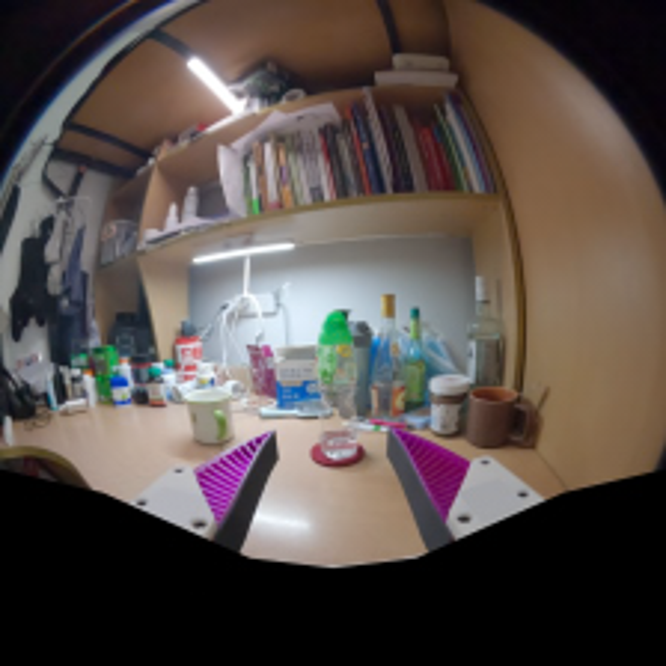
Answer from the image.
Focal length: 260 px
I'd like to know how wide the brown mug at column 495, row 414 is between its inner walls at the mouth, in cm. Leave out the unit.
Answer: 8.9
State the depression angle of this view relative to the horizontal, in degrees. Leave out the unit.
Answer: 3
